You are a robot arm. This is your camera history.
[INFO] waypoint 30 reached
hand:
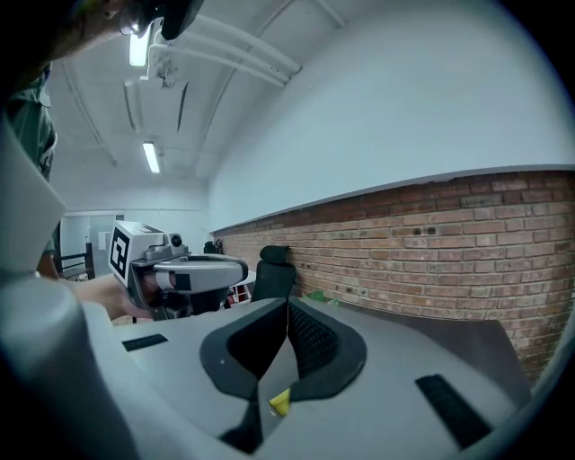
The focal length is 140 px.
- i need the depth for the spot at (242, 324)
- 6.5 cm
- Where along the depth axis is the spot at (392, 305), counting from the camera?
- 57.8 cm
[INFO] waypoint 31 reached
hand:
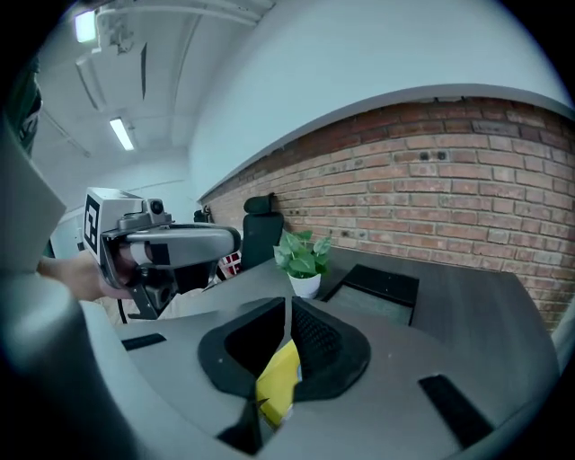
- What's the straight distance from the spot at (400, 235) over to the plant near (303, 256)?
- 49.6 cm
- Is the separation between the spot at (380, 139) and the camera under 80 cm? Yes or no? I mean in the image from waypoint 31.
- yes
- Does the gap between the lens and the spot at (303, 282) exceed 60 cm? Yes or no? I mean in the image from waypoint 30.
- yes
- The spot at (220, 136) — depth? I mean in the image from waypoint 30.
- 204.1 cm
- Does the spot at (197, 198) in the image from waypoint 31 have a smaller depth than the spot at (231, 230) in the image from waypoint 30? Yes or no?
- no
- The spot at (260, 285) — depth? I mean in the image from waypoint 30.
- 117.7 cm
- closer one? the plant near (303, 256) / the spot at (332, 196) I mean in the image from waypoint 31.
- the plant near (303, 256)
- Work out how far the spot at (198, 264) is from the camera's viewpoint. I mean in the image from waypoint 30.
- 13.2 cm
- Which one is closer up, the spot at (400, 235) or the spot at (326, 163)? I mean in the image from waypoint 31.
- the spot at (400, 235)
